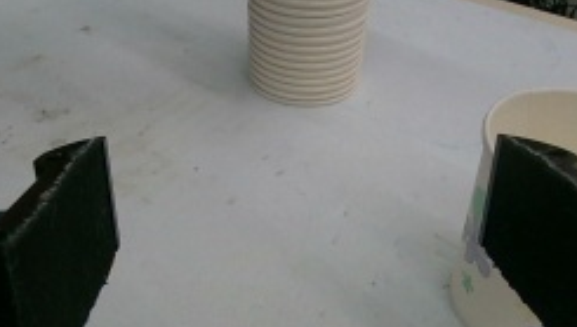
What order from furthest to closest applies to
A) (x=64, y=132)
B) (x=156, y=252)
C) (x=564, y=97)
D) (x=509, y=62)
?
(x=509, y=62), (x=64, y=132), (x=156, y=252), (x=564, y=97)

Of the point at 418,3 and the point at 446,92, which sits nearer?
the point at 446,92

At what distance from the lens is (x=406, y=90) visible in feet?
1.109

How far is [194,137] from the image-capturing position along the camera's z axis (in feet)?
0.952

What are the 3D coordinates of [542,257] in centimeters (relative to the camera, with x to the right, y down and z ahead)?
(4.6, 1.7, 9.5)

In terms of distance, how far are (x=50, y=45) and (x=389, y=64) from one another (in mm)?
244

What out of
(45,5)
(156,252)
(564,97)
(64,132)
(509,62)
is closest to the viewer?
(564,97)

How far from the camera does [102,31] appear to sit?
38.9cm

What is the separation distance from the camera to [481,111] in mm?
322

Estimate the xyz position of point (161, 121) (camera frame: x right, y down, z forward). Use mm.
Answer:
(-75, -25, 301)

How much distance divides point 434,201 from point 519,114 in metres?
0.080

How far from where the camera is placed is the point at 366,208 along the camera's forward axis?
25.3 centimetres

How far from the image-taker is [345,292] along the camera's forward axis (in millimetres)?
213

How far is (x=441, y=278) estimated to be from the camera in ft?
0.726

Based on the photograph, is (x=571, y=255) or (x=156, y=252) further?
(x=156, y=252)

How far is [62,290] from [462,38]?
37.5cm

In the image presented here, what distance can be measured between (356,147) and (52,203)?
8.80 inches

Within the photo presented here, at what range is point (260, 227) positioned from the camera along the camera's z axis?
0.239m

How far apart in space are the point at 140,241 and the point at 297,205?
0.077m

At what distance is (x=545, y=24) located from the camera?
0.419m

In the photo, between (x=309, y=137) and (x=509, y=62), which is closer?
(x=309, y=137)

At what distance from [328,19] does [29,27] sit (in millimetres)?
247

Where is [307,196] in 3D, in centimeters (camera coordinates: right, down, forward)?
(0.9, 1.7, 25.7)
